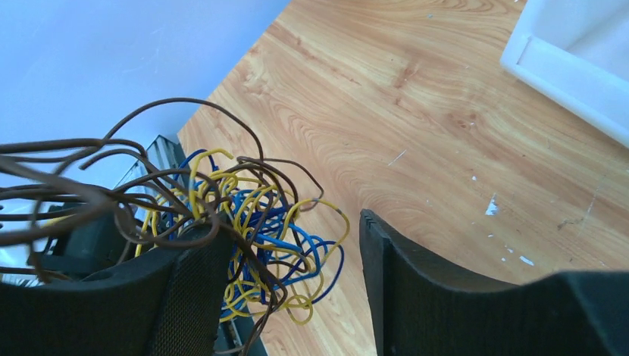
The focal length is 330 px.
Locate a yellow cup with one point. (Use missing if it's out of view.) missing
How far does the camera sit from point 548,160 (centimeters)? 23.4 cm
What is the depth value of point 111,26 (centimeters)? 49.2 cm
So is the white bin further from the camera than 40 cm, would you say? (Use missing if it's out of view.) no
